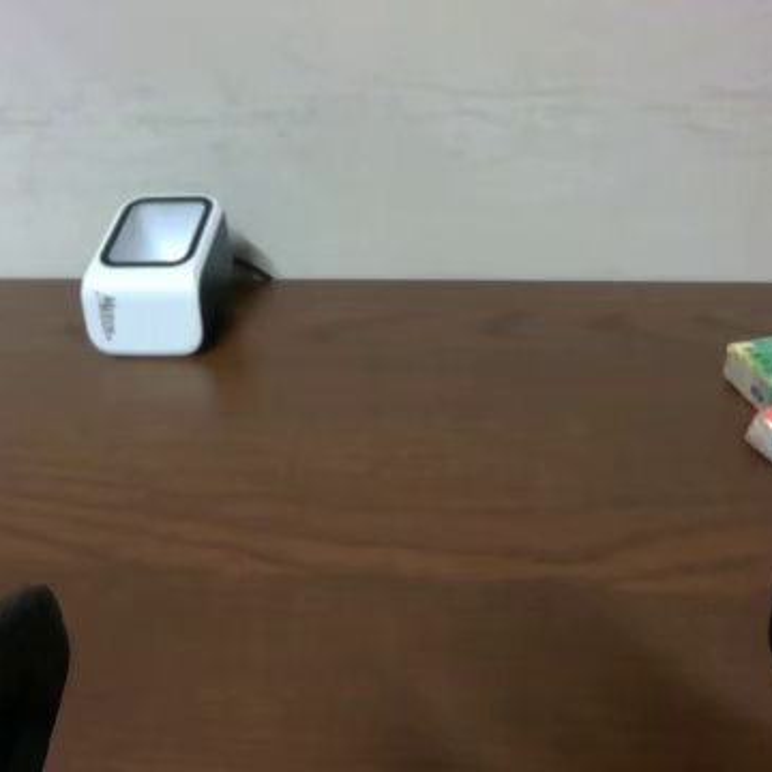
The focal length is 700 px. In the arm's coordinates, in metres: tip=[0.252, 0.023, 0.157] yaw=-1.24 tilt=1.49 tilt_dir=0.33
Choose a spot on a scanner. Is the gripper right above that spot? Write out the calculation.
Scanner: at (161, 275)
Going straight down, the gripper lands: below the picture
Error right in the picture ≈ -0.171 m
Error up in the picture ≈ 0.386 m
Picture right, in the arm's axes = (cos(yaw), sin(yaw)) = (cos(-1.24), sin(-1.24)) = (0.325, -0.946)
Picture up, in the arm's axes = (-sin(yaw), cos(yaw)) = (0.946, 0.325)
Move = error right × picture right + error up × picture up = -0.171 × (0.325, -0.946) + 0.386 × (0.946, 0.325) = (0.310, 0.287) m
Goal = tip + move = (0.252, 0.023) + (0.310, 0.287) = (0.562, 0.310) m
Distance to move = √(0.310² + 0.287²) = 0.422 m
Lined up (within 0.02 m)? 0.422 ≥ 0.02, so no
